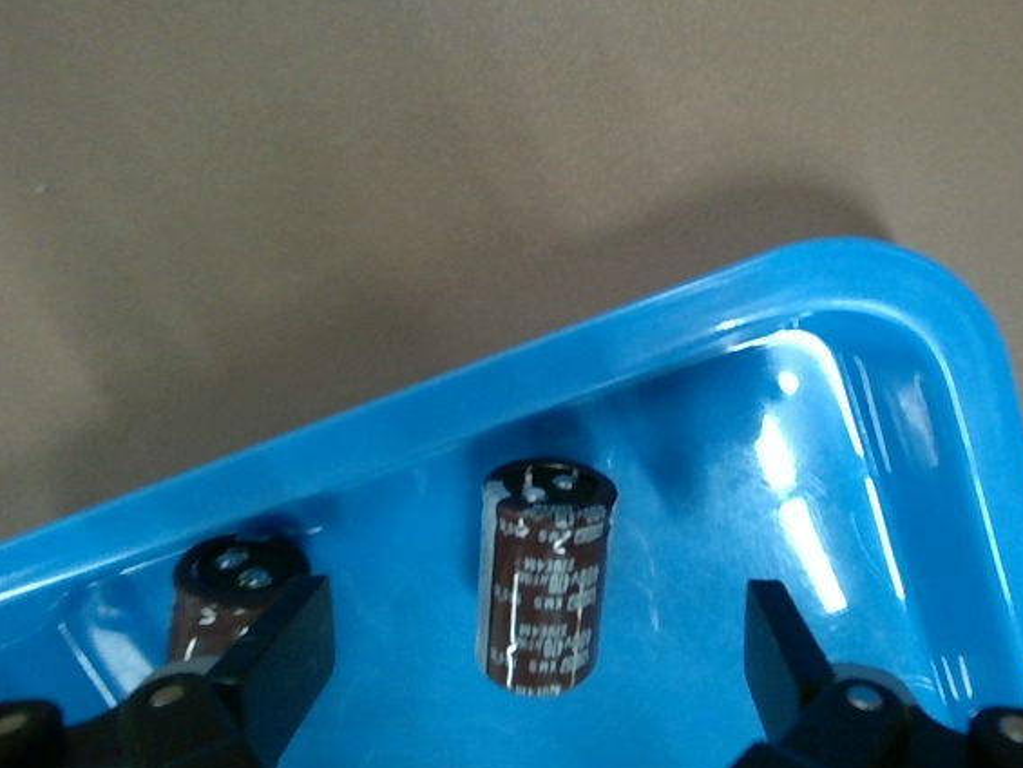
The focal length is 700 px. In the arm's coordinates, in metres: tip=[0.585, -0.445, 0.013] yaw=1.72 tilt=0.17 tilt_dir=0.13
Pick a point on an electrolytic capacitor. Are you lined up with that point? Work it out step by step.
Electrolytic capacitor: at (544, 571)
Going straight down, the gripper lands at: (539, 617)
Gap right in the picture ≈ 0.002 m
Gap up in the picture ≈ 0.021 m
Picture right, in the arm's axes = (cos(yaw), sin(yaw)) = (cos(1.72), sin(1.72)) = (-0.149, 0.989)
Picture up, in the arm's axes = (-sin(yaw), cos(yaw)) = (-0.989, -0.149)
Move = gap right × picture right + gap up × picture up = 0.002 × (-0.149, 0.989) + 0.021 × (-0.989, -0.149) = (-0.021, -0.001) m
Goal = tip + move = (0.585, -0.445) + (-0.021, -0.001) = (0.564, -0.446) m
Distance to move = √((-0.021)² + (-0.001)²) = 0.021 m
Lined up (within 0.02 m)? 0.021 ≥ 0.02, so no
